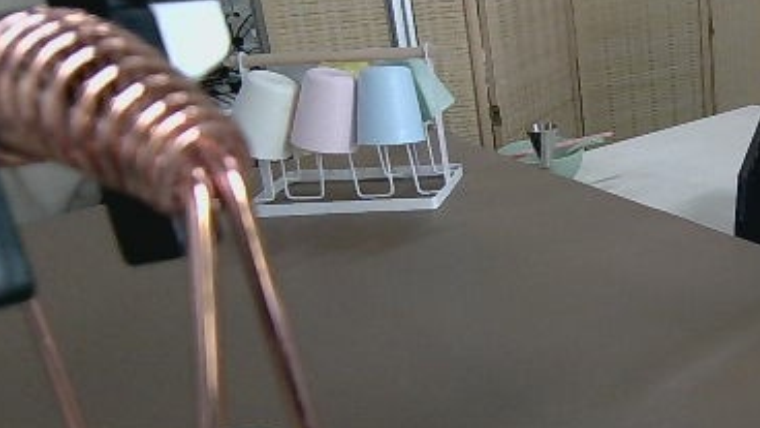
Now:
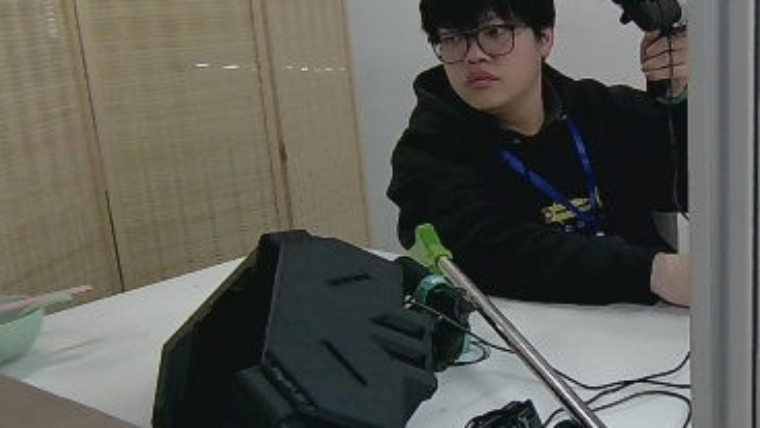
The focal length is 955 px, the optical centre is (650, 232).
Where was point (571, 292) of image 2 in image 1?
out of view
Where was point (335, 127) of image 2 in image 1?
[751, 5]
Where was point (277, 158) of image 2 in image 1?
[705, 33]
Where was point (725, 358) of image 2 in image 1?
out of view
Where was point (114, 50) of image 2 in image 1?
out of view
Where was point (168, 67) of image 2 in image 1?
out of view
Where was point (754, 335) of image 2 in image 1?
out of view
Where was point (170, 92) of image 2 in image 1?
out of view
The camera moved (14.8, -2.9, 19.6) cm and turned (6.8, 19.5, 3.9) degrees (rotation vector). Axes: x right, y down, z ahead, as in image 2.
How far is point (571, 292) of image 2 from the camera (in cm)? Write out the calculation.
In image 1: out of view, so can't triangulate
Estimated depth ≈ 128.7 cm
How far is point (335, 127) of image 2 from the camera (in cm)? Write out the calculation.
In image 1: (751, 5)
Lens distortion: small
Without the rotation = (751, 5) rotated by (-6.8, -19.5, -3.9) degrees = (410, 124)
Shift in x = 410 - 335 = 75 px
Pixels from centre = 410 - 650 = -240 px
Depth = (focal length × move right - pixels from centre × move ahead) / shift = (955 × 14.8 - (-240) × 19.6) / 75 = (14134 - (-4704)) / 75 = 18838 / 75 = 251.2 cm
